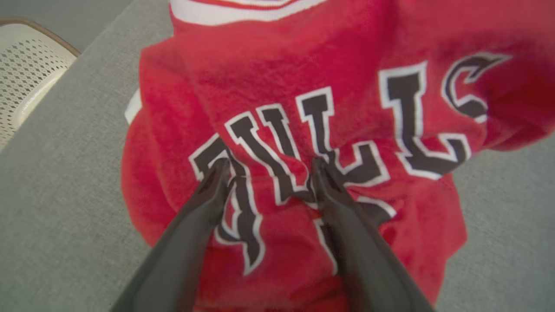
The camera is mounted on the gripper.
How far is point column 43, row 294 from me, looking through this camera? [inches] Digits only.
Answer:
4.9
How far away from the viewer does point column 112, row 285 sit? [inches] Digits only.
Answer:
4.9
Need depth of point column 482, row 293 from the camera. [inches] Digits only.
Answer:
4.9
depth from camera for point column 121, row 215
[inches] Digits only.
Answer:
5.1
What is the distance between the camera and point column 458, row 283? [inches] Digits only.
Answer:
4.9
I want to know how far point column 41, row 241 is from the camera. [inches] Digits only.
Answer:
4.2
